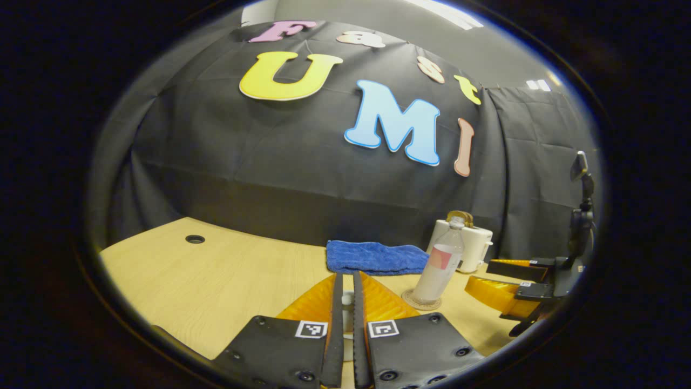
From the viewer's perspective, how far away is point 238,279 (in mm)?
247

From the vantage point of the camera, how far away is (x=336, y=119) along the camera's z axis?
1.627ft

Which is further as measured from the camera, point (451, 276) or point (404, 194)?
point (404, 194)

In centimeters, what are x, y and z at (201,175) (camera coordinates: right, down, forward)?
(-47.1, -9.0, 41.2)

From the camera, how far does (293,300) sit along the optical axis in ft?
0.773

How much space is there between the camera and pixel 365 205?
548 millimetres

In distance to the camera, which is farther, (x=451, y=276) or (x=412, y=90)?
(x=412, y=90)

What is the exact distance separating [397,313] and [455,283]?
428 millimetres

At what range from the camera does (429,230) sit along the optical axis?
24.48 inches

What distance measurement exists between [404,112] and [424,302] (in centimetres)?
66.7

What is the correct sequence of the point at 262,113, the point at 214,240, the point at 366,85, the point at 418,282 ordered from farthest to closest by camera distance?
the point at 366,85 > the point at 262,113 > the point at 214,240 > the point at 418,282

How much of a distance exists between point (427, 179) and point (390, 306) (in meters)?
0.599

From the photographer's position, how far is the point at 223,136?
41.2 cm

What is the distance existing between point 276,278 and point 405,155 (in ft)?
1.839

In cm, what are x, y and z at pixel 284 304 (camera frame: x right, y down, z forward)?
(-10.0, 19.2, 21.8)

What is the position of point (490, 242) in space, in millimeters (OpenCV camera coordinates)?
(493, 163, 417)

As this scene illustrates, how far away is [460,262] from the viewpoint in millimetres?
437

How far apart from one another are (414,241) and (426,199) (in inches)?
7.43

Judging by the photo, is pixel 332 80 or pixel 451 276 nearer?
pixel 451 276

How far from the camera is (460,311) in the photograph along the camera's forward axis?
21.9 cm

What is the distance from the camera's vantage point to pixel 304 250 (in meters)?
0.474

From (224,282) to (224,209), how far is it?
32.3 cm

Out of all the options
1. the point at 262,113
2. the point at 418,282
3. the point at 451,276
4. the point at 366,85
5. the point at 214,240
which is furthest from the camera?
the point at 366,85
